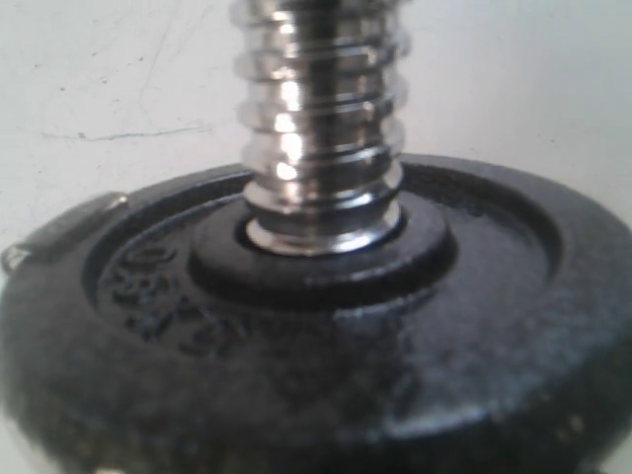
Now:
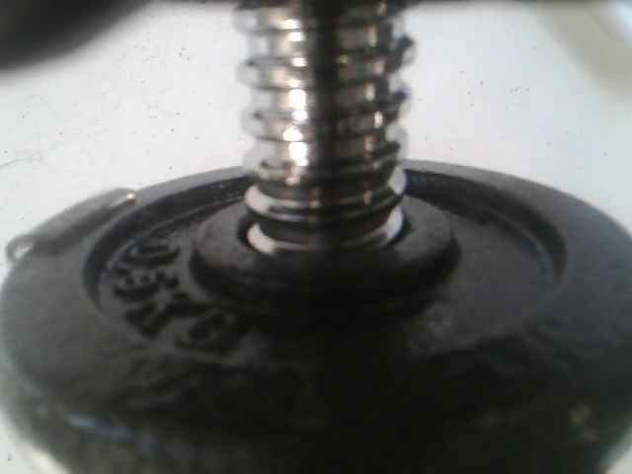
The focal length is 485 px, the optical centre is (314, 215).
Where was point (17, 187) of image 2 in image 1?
[187, 156]
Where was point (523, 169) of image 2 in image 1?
out of view
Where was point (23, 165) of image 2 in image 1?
[196, 136]
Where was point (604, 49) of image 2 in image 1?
out of view
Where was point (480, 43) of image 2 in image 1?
out of view
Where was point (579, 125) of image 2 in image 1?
out of view
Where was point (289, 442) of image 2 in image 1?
on the gripper
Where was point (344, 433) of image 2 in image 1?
on the gripper
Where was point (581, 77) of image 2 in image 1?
out of view
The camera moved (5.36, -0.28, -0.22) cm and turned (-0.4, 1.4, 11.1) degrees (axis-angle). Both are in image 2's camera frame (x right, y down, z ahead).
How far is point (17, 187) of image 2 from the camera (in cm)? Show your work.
Same point in image 1: (187, 156)
Lens distortion: small
With the camera's turn undone = (187, 156) rotated by (0.4, -1.4, -11.1) degrees = (165, 179)
Shift in x = 165 - 17 = 148 px
Pixels from centre = 165 - 314 = -149 px
Depth = (focal length * move right - pixels from centre * move ahead) / shift = (485 * 5.36 - (-149) * (-0.22)) / 148 = (2599.6 - 32.78) / 148 = 2566.82 / 148 = 17.3 cm
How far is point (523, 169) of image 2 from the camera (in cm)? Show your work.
Same point in image 1: out of view, so can't triangulate
Depth ≈ 19.5 cm
